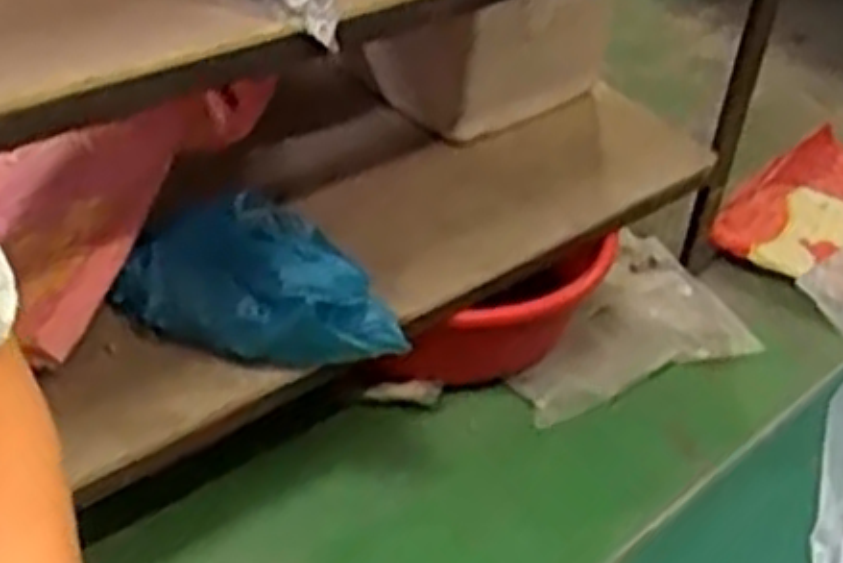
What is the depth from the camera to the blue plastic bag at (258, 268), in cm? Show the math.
Opposite edges: (131, 252), (408, 345)
Actual span parallel to the image plane: about 28.9 cm
Span in pixels = sqrt((408 - 131)^2 + (345 - 252)^2) = 292 px
Focal length: about 1220 px
Distance from the camera = focal length * actual span / span in pixels = 1220 * 28.9 / 292 = 120.7 cm
